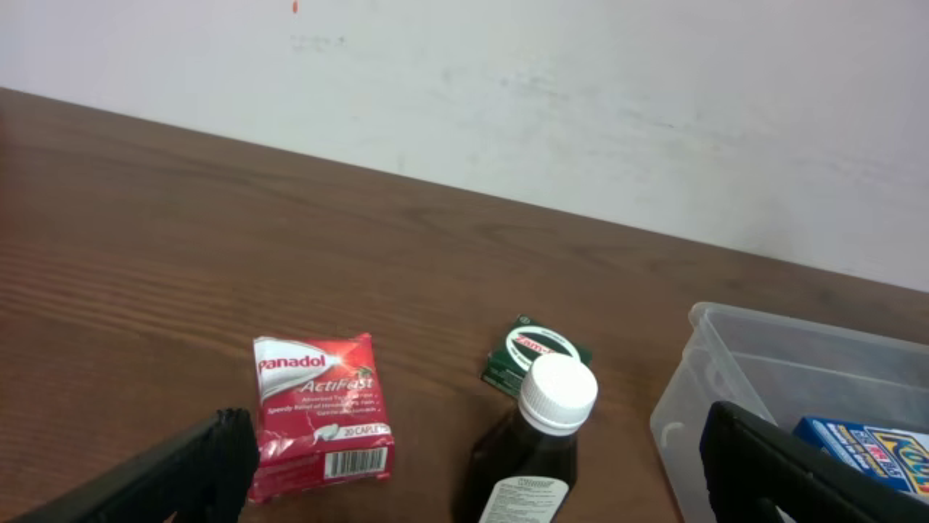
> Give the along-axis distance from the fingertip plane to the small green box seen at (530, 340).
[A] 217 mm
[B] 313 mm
[A]
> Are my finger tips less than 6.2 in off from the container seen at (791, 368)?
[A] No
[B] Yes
[A]
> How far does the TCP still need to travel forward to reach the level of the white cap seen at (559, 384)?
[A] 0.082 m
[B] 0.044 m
[A]
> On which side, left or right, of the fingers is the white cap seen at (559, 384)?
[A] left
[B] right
[B]
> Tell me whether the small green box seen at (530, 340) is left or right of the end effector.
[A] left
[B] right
[B]
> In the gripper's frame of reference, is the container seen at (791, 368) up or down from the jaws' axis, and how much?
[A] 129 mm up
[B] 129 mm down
[B]
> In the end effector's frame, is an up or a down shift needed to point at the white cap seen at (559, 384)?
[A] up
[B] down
[B]
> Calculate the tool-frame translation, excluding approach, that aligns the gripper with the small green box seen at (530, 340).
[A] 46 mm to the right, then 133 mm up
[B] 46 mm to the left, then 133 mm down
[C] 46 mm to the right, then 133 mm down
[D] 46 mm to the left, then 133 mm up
[C]
